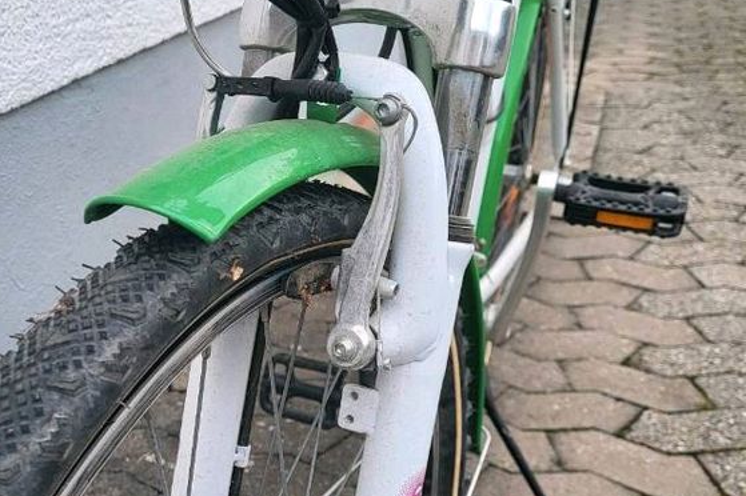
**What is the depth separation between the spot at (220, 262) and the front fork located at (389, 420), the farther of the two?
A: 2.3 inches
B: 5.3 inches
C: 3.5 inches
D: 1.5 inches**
B

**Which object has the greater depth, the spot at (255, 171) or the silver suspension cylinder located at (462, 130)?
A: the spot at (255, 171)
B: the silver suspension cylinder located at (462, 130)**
B

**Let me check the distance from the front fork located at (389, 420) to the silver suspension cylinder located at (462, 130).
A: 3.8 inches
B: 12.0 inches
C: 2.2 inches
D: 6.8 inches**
D

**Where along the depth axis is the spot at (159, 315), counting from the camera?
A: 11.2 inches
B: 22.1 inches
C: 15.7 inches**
B

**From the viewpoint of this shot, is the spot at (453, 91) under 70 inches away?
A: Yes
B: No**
A

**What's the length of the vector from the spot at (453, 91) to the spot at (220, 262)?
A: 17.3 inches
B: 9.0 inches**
B

